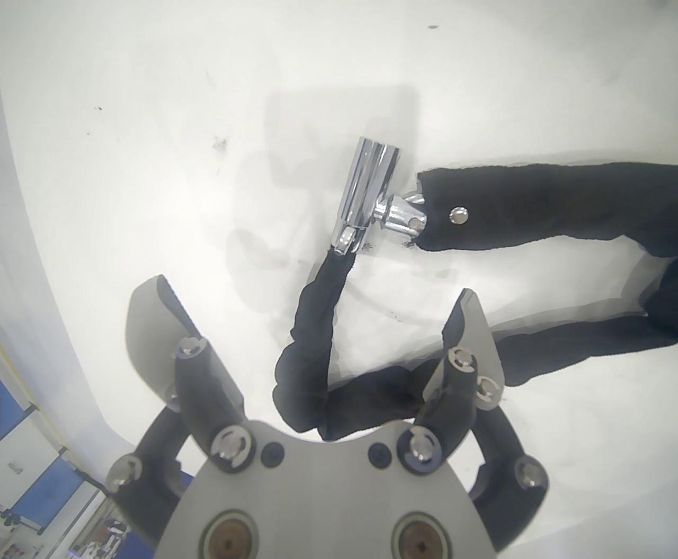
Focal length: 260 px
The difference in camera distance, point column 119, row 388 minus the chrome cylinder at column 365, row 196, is 20 cm.
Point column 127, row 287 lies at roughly 21 cm from the camera.
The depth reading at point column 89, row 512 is 308 cm.
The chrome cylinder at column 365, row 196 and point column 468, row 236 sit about 5 cm from each other.
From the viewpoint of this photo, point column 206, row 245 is 17 cm away.
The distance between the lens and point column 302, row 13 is 10 cm.
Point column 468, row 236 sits 11 cm from the camera.
